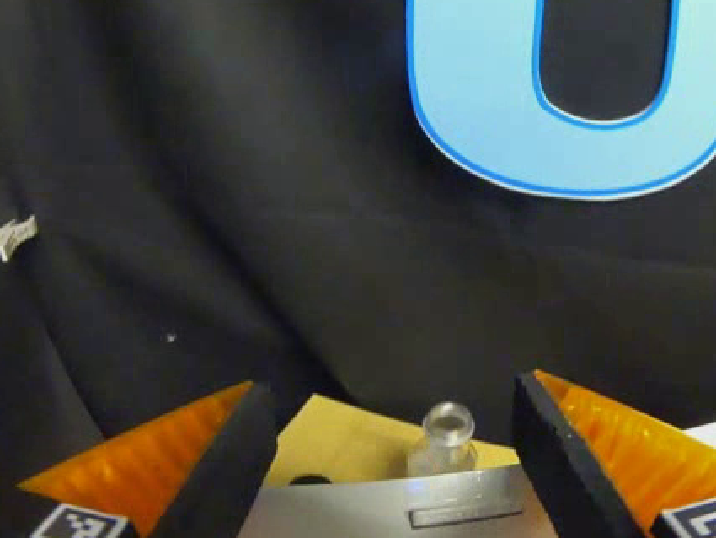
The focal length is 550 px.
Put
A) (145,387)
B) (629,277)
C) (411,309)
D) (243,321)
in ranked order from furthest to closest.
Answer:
1. (145,387)
2. (243,321)
3. (411,309)
4. (629,277)

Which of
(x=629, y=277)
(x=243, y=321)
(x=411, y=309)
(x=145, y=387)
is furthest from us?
(x=145, y=387)

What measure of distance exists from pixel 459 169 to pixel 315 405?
370 mm

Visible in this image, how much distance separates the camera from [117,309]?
0.645 m

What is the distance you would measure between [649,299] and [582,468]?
39.8 cm

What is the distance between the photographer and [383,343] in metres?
0.551

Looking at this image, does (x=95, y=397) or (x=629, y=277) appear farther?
(x=95, y=397)

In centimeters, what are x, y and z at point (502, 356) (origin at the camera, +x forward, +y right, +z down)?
(52.7, 14.3, 10.5)

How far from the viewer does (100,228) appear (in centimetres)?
58.0

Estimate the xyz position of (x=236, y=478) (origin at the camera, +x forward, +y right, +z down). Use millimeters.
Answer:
(128, -31, 62)

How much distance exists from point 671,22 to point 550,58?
101 mm

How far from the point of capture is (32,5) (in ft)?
1.414

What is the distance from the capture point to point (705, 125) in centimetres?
33.9

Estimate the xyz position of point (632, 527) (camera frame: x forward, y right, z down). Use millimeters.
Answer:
(82, 50, 59)

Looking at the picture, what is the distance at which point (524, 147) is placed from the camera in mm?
400

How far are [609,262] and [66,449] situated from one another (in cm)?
80.8

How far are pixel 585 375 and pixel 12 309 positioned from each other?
0.684 m

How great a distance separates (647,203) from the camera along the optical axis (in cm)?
39.4

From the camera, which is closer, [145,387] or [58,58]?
[58,58]

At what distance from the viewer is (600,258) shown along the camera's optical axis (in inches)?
17.24

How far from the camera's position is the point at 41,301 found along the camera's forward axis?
634 mm

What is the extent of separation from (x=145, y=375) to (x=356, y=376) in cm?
30.9

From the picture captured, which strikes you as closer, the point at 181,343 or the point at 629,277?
the point at 629,277
